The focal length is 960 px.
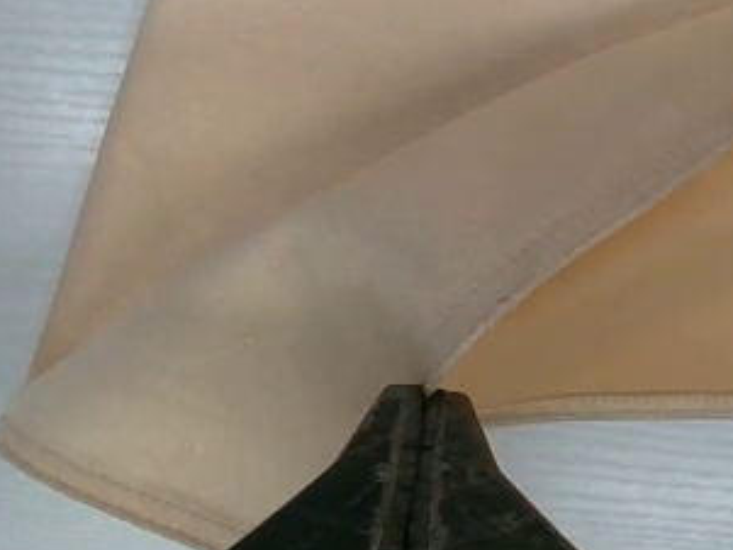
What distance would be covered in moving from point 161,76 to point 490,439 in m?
0.127

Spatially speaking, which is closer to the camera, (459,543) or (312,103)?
(459,543)

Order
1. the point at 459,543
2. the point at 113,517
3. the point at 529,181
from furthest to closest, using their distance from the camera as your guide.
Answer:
1. the point at 113,517
2. the point at 529,181
3. the point at 459,543

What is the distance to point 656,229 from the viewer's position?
24.0 centimetres

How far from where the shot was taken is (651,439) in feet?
0.855

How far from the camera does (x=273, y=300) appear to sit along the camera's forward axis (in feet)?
0.815

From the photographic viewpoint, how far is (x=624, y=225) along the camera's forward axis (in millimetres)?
239

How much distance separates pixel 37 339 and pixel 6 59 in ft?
0.232

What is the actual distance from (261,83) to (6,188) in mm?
70

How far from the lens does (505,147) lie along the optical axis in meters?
0.238

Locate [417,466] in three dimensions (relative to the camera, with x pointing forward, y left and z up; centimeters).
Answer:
(10.7, -0.6, -2.2)

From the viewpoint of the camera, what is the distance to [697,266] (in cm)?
24.5

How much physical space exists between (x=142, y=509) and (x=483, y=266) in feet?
0.373

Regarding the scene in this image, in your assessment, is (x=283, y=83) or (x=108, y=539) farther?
(x=108, y=539)

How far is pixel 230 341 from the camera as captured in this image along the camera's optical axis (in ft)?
0.826

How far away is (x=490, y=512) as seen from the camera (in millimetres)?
92

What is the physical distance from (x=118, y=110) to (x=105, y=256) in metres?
0.037

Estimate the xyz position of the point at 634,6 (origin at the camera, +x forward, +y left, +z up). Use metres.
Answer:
(0.234, -0.067, 0.067)

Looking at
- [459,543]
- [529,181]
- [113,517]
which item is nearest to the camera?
[459,543]

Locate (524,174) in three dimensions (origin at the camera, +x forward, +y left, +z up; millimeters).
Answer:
(237, -40, 25)

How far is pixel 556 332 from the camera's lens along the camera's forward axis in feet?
0.815

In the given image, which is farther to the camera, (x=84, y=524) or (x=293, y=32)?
(x=84, y=524)
